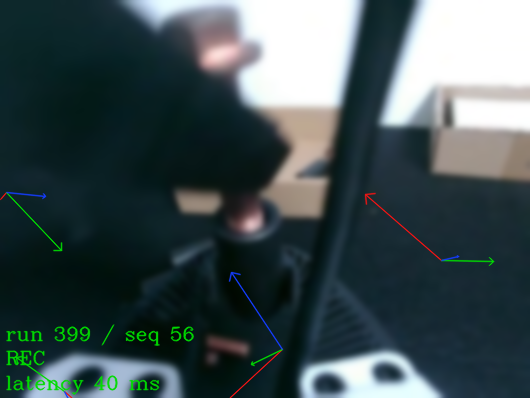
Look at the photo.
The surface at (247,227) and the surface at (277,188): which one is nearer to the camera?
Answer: The surface at (247,227)
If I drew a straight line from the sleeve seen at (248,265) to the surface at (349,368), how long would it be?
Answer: Roughly 0.039 m
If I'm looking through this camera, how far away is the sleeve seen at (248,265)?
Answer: Roughly 0.106 m
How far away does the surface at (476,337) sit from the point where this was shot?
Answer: Roughly 0.214 m
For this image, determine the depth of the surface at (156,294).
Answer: Roughly 0.097 m
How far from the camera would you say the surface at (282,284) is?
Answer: Roughly 0.119 m
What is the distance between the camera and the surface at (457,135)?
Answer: Roughly 0.315 m
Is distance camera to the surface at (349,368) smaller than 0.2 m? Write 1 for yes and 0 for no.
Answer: 1
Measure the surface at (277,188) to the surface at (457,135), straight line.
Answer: Roughly 0.162 m
